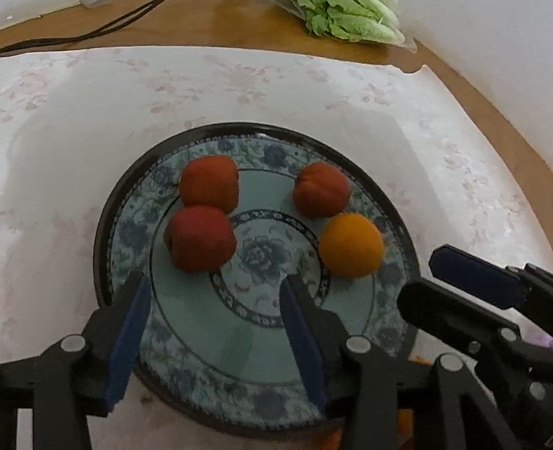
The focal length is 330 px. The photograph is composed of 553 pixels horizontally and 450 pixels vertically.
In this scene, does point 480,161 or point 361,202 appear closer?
point 361,202

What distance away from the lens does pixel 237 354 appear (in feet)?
0.46

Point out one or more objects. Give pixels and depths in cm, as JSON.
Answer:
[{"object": "blue-patterned plate", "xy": [131, 233], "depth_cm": 14.6}]

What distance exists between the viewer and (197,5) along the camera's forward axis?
0.33 meters

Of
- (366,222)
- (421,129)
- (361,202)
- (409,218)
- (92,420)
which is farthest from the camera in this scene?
(421,129)

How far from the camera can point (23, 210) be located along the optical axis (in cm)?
13.9

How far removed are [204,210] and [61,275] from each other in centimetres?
7.8

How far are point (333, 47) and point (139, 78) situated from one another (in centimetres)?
25.4

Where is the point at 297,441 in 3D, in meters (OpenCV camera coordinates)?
(0.015, 0.103, 0.132)

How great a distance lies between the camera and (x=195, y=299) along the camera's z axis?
0.15 m

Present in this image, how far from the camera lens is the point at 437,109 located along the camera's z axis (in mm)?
349

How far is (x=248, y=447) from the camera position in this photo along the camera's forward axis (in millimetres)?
124

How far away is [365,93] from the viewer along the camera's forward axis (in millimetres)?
310

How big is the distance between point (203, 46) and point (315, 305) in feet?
0.91

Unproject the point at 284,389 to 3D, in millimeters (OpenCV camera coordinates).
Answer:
(7, 76, 138)

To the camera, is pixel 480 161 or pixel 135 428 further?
pixel 480 161

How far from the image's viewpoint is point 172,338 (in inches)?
5.21

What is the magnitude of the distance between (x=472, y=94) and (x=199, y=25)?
47.5cm
